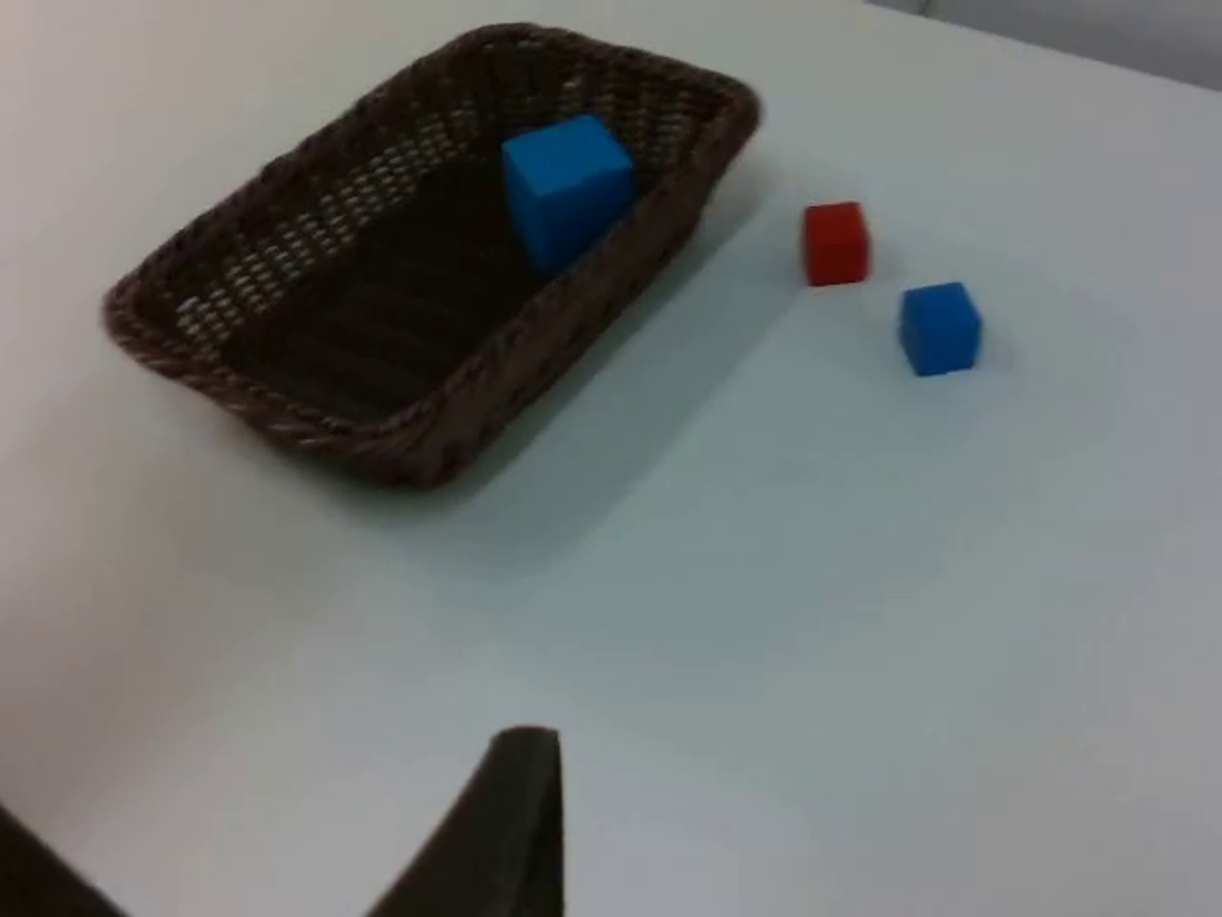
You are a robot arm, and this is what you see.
If the small blue cube at <569, 182> drifted to the left in the image and the small red block at <833, 228> didn't move, would the two get closer horizontally? -> no
Pulling the small red block at <833, 228> to centre it in the picture: is the trailing edge its left or right side? -> right
If arms enter from the left and right edges of the photo and the nearer arm always does the grasp, should the left arm take the small blue block at <940, 319>? -> no
A pointer held at the small blue block at <940, 319> should indicate the small blue cube at <569, 182>. Which way in the image does it aim horizontally, left or right? -> left
